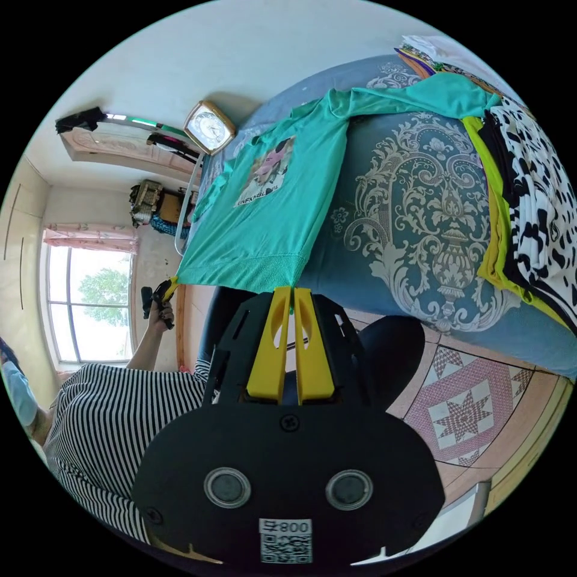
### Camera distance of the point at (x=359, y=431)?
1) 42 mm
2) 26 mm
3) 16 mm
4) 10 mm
1

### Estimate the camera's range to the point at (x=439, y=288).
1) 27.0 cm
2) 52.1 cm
1

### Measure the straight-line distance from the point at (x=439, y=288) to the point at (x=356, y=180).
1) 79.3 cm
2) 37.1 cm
2

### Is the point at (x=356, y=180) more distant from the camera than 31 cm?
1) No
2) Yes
2

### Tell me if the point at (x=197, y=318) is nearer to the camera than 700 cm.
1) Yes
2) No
1

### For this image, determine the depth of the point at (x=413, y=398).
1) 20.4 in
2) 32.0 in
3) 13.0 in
2

